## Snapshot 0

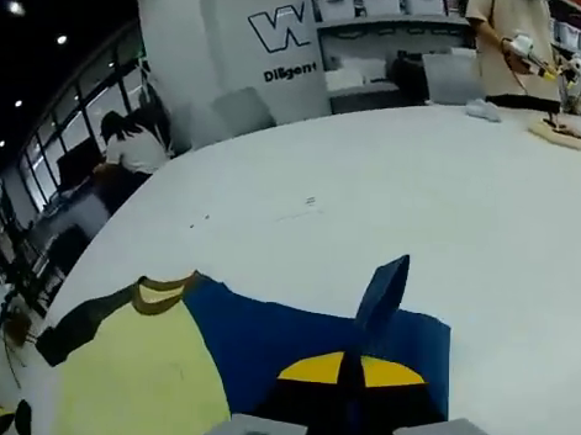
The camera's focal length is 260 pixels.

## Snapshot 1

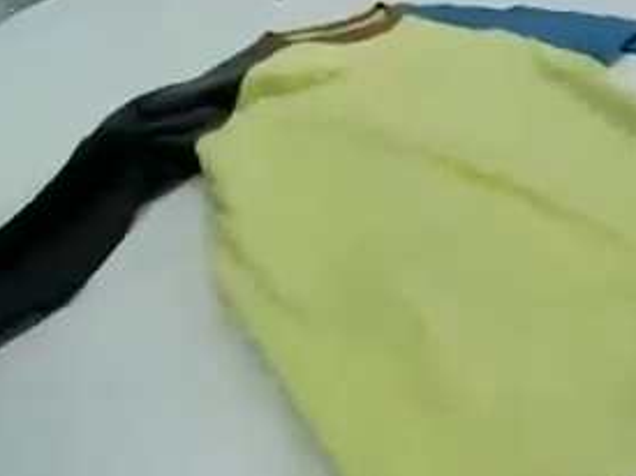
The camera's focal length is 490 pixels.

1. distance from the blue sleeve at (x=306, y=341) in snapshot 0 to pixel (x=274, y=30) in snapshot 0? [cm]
262.0 cm
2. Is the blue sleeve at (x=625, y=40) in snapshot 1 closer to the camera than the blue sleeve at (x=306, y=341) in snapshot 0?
No
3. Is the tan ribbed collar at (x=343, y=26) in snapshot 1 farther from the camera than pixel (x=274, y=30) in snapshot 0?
No
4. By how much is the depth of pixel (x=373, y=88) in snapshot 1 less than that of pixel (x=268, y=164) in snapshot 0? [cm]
28.6 cm
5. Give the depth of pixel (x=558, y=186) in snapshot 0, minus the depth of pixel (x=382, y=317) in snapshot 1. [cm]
7.1 cm
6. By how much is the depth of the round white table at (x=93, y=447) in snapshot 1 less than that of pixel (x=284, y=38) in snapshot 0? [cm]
186.4 cm
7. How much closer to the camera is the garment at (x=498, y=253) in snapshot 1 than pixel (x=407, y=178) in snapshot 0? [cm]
17.8 cm
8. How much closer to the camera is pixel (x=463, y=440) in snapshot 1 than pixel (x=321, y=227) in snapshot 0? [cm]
19.6 cm
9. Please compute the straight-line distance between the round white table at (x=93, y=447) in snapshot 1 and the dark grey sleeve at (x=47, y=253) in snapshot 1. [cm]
12.5 cm
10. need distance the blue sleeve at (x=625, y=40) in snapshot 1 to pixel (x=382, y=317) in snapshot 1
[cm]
40.6 cm
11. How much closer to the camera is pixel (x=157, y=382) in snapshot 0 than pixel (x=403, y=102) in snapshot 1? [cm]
10.8 cm
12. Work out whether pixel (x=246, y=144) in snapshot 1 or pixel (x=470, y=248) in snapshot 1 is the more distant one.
Pixel (x=246, y=144) in snapshot 1
